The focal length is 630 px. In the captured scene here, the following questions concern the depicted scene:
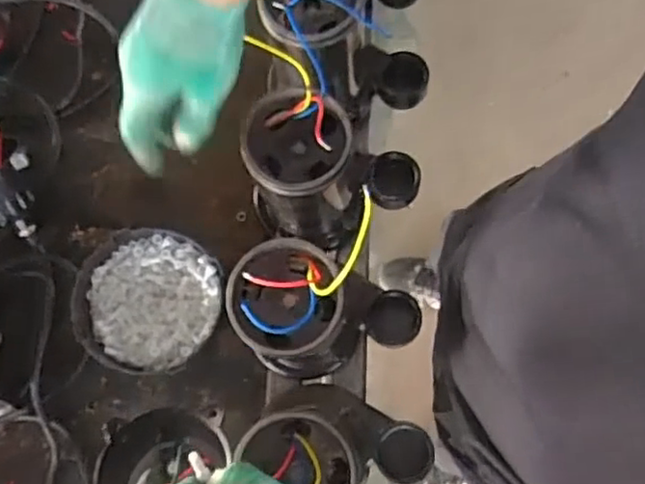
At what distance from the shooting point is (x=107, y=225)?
70.8 centimetres

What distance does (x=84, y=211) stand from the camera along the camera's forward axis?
70.6 centimetres

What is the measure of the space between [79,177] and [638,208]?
0.597 metres

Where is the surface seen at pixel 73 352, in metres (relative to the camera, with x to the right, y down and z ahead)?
(-0.255, 0.113, 0.653)

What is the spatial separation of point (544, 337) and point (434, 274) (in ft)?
3.361

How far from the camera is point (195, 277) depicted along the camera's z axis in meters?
0.645

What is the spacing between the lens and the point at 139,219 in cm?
70.9

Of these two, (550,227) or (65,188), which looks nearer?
(550,227)

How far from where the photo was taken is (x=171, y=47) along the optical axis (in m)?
0.411

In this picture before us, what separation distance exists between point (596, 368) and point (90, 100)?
614 mm

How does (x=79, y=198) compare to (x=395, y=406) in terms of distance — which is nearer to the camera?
(x=79, y=198)

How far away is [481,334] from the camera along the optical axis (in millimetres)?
437

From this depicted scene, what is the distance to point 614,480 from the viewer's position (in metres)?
0.286

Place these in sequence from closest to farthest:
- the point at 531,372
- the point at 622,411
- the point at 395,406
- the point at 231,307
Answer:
the point at 622,411
the point at 531,372
the point at 231,307
the point at 395,406

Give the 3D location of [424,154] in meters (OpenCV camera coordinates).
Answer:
(0.203, -0.173, 1.256)

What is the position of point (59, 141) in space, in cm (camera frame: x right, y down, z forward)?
(-29.3, -11.2, 71.0)

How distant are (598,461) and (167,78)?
339mm

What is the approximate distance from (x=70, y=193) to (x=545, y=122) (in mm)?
919

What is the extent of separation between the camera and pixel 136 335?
0.638 meters

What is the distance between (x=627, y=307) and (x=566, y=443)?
0.083 meters

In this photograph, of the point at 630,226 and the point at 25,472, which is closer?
the point at 630,226

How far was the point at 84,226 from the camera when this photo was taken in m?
0.700

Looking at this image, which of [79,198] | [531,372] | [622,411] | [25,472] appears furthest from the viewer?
[79,198]
